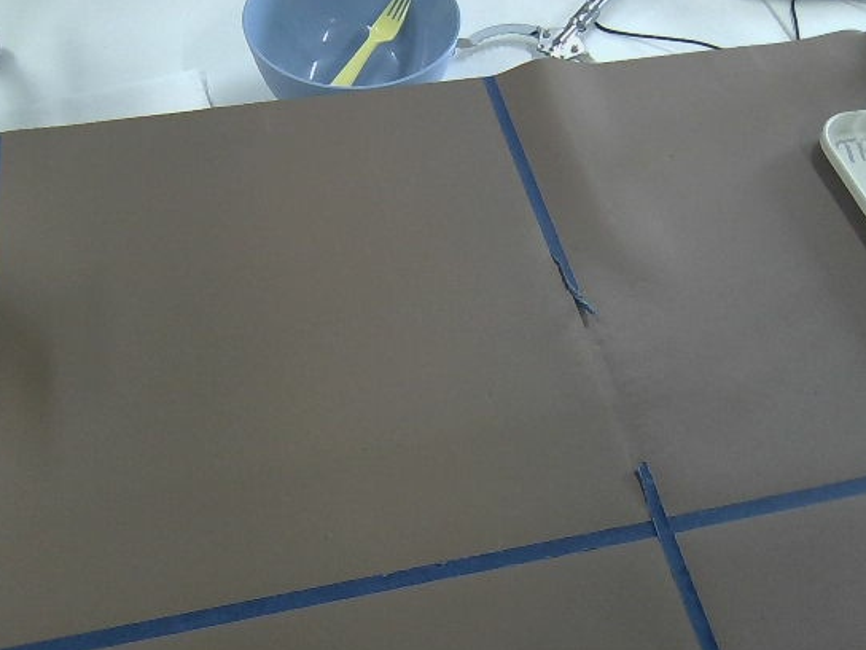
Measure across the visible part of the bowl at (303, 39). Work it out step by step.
Physical span: about 18.3 cm
Opposite edges: (250, 46), (454, 46)
Span in the image = 454 - 250 = 204 px
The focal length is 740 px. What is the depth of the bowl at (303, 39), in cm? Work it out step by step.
Distance = focal length * physical span / span in the image = 740 * 18.3 / 204 = 66.4 cm
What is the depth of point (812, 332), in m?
0.51
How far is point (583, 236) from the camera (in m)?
0.54
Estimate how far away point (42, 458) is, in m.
0.45
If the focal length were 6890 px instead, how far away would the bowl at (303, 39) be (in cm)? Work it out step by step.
Distance = focal length * physical span / span in the image = 6890 * 18.3 / 204 = 618.1 cm
